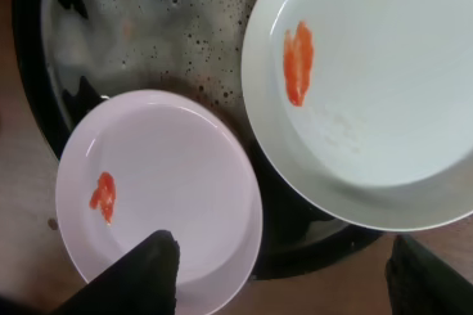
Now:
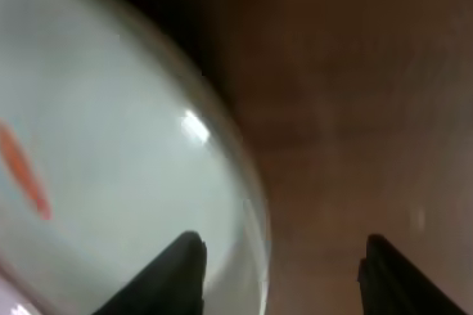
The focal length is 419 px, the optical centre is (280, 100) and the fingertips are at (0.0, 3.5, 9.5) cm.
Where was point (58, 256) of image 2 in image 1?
[289, 137]
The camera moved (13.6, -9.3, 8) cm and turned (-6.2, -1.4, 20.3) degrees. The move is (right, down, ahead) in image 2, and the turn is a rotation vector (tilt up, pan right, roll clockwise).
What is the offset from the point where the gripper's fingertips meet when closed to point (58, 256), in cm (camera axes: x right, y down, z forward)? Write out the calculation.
Match in image 1: (289, 137)
Lens distortion: small
Without the rotation = (289, 137) rotated by (6.2, 1.4, -20.3) degrees = (303, 85)
Parallax in x = 303 - 58 = 245 px
Pixels from centre = 303 - 280 = 23 px
Depth = (focal length * move right - pixels from centre * move ahead) / parallax = (419 * 13.6 - 23 * 8) / 245 = (5698.4 - 184) / 245 = 5514.4 / 245 = 22.5 cm
Right of the camera: about -12.1 cm
Down from the camera: about 8.5 cm
Offset = (right, down, depth) - fingertips = (-12.1, 8.5, 22.5) - (0.0, 3.5, 9.5) = (-12.1, 5.0, 13.0) cm
Between the fingers? no
